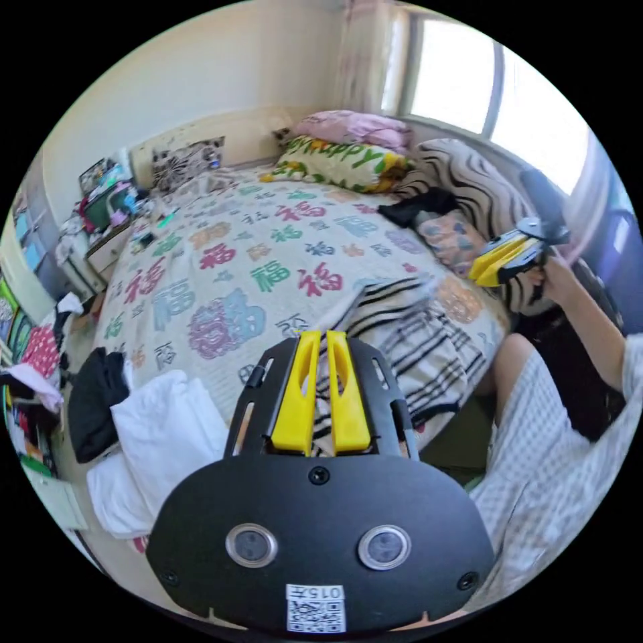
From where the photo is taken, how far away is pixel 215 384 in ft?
1.130

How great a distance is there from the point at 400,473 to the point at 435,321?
1.584 ft

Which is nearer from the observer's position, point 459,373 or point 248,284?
point 459,373

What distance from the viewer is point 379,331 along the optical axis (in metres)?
0.403

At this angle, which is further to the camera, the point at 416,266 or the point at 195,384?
the point at 416,266

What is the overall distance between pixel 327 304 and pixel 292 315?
0.091m

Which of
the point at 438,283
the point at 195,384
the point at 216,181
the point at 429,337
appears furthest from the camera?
the point at 216,181

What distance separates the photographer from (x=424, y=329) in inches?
16.69

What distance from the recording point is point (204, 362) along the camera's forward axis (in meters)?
0.366

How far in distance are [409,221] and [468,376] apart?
0.668 m

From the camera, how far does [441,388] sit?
35.9 centimetres

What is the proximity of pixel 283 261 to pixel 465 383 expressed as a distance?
23.60 inches

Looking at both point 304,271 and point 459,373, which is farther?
point 304,271

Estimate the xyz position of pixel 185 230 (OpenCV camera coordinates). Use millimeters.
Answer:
(-667, -473, 685)

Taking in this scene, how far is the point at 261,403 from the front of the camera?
73 millimetres

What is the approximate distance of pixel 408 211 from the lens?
0.707 metres

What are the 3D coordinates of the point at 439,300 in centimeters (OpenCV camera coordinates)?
(34.5, -8.2, 49.3)

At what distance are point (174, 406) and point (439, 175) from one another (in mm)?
1278

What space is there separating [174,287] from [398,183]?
4.444 ft

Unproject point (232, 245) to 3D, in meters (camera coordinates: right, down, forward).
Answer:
(-0.325, -0.296, 0.590)

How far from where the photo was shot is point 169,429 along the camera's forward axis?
0.198m

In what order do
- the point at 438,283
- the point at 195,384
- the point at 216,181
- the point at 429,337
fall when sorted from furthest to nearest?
the point at 216,181 > the point at 438,283 > the point at 429,337 > the point at 195,384

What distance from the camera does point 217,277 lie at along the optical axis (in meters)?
0.503
